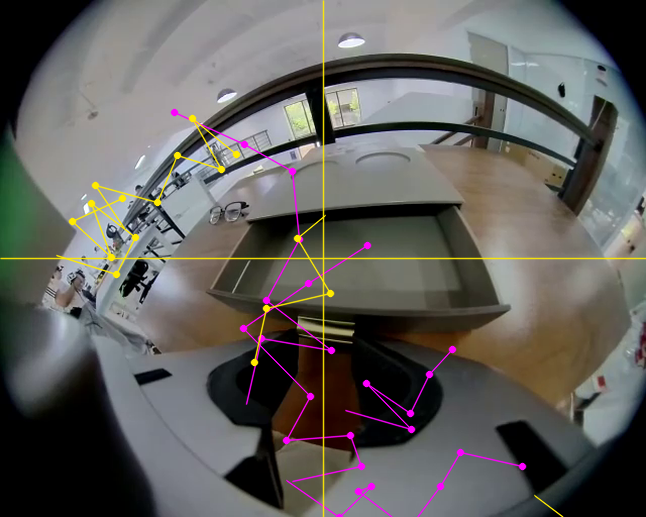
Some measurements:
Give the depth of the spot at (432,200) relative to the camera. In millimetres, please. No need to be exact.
Depth: 126 mm.

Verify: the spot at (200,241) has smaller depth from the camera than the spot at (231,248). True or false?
false

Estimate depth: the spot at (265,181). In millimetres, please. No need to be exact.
It's about 425 mm away.

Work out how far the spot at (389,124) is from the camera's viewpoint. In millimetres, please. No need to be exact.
384 mm, roughly.

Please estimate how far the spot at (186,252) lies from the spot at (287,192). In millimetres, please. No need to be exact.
approx 303 mm

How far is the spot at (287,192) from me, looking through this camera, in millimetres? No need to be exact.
Estimated at 198 mm.

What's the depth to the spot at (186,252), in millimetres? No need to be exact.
Looks like 291 mm.

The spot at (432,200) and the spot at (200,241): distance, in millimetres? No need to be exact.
Around 432 mm, point to point.

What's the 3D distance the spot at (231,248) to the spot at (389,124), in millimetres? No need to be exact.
Estimated: 581 mm.

